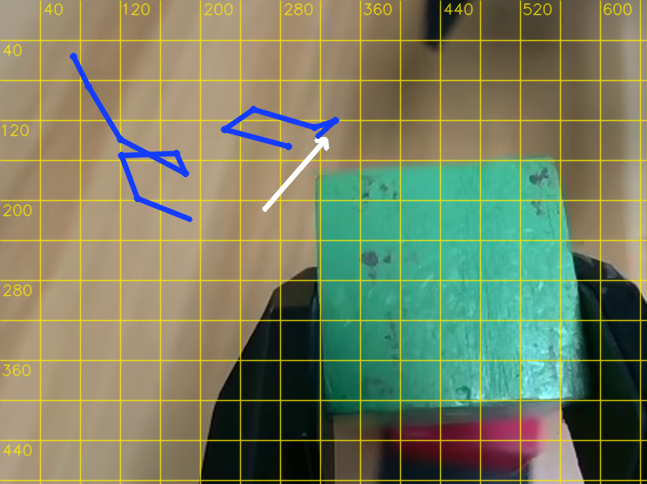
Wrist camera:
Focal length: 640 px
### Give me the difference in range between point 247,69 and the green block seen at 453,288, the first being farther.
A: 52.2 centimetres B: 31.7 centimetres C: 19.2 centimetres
C

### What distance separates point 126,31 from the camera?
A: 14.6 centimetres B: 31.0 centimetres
B

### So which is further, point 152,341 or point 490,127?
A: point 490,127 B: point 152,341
A

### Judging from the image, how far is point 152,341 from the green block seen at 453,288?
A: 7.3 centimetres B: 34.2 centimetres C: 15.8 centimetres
C

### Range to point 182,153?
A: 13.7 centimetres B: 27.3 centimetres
B

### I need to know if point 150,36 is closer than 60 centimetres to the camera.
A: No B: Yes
B

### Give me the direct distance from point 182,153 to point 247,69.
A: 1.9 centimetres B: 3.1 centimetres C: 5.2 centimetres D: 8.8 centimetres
C

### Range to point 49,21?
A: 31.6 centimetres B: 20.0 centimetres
A

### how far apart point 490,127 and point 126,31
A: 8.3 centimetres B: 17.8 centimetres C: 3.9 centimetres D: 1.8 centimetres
B

